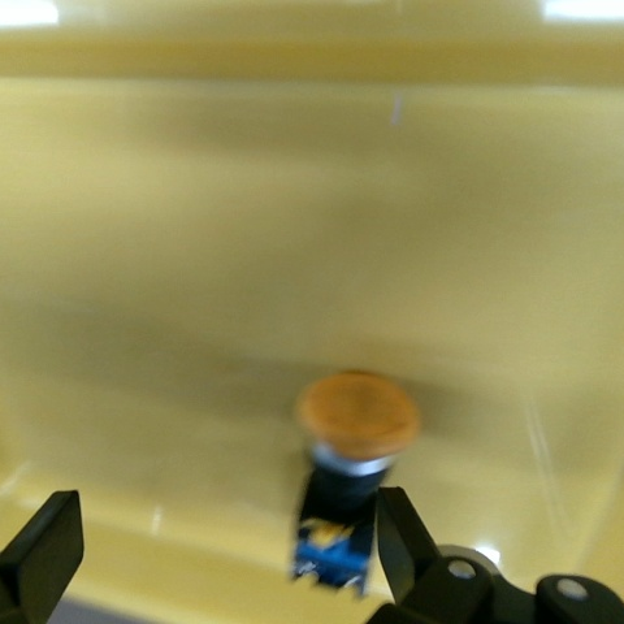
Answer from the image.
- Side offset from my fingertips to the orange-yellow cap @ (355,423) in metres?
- 0.041 m to the right
